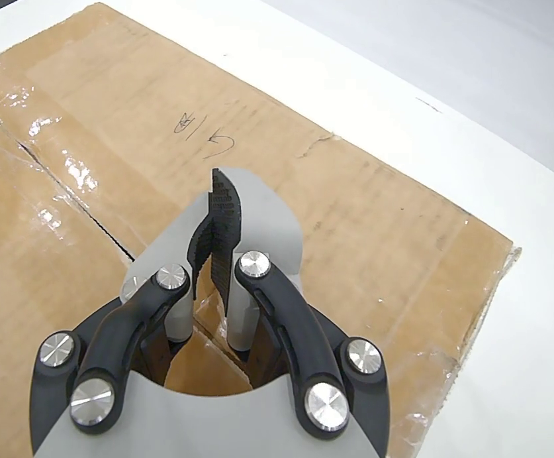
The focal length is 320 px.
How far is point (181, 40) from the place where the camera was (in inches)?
16.73

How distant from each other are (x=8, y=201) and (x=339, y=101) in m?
0.368

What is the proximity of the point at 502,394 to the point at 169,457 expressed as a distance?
0.322 m

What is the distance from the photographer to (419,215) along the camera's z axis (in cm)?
15.8

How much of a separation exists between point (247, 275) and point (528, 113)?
1.596 meters

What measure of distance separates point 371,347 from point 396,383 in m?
0.063

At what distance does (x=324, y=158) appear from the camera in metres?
0.167

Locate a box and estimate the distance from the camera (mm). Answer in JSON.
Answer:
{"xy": [15, 177], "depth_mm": 143}

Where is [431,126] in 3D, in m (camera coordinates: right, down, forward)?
(0.185, -0.121, 0.401)

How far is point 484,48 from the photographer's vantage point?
1415 mm

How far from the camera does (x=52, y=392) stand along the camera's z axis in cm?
6.1

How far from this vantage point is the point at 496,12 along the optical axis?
60.71 inches

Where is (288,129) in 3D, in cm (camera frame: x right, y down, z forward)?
(0.4, -5.2, 17.2)

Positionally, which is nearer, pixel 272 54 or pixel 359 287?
pixel 359 287

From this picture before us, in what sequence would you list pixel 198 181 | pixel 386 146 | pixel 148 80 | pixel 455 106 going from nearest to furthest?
pixel 198 181 → pixel 148 80 → pixel 386 146 → pixel 455 106

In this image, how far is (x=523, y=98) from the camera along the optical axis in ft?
4.285

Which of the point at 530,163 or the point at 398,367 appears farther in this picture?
the point at 530,163

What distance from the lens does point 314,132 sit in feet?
0.565
